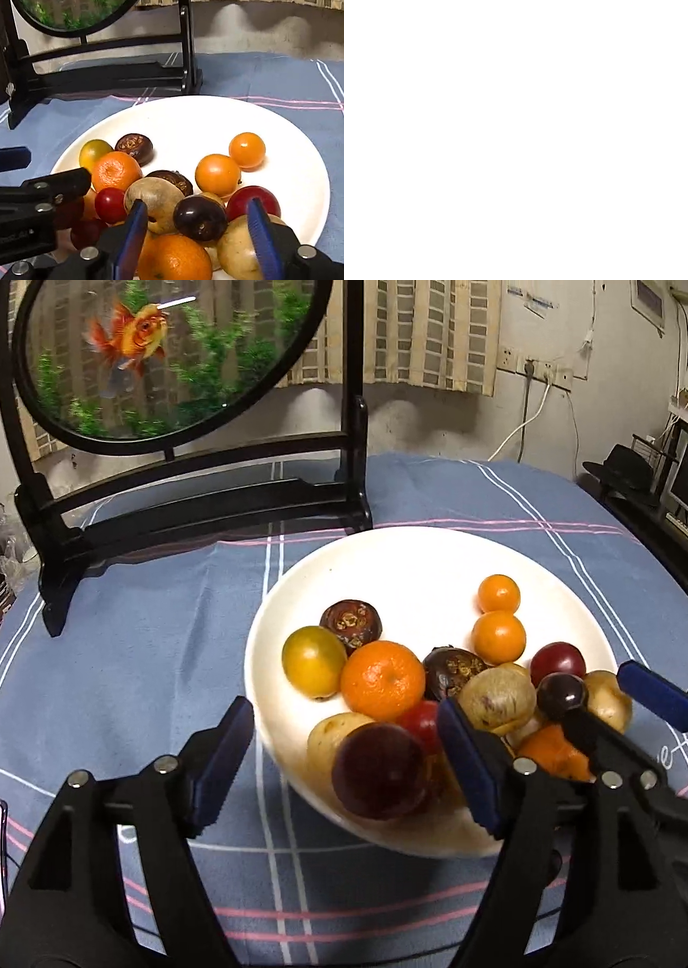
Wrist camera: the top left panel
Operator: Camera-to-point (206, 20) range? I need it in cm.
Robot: 89.4 centimeters
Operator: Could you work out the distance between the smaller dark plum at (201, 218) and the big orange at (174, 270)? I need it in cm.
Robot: 3.3 centimeters
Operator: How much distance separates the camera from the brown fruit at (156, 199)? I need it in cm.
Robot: 15.1 centimeters
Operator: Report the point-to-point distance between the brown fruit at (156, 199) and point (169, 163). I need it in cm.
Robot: 10.9 centimeters
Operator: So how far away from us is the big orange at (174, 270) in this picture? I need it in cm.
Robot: 11.8 centimeters
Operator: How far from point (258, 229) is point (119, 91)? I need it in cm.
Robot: 37.8 centimeters
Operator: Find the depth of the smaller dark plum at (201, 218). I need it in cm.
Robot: 13.5 centimeters
